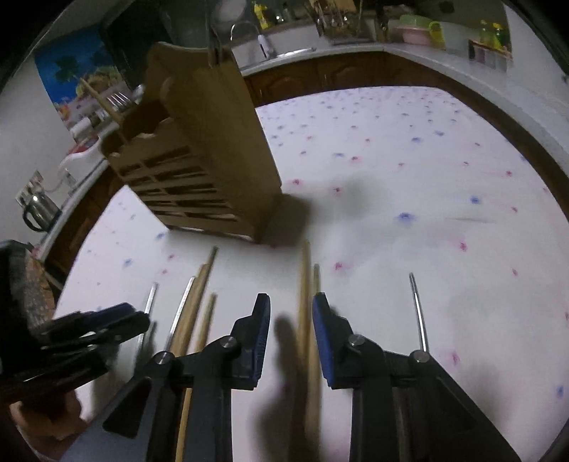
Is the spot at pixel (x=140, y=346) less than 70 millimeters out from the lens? No
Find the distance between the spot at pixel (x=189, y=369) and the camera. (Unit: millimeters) 62
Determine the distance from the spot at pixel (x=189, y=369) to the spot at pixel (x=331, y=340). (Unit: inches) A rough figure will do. 2
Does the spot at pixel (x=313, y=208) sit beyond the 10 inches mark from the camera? No
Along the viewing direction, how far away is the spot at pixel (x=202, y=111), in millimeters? 101
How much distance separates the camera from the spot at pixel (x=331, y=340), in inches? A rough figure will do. 3
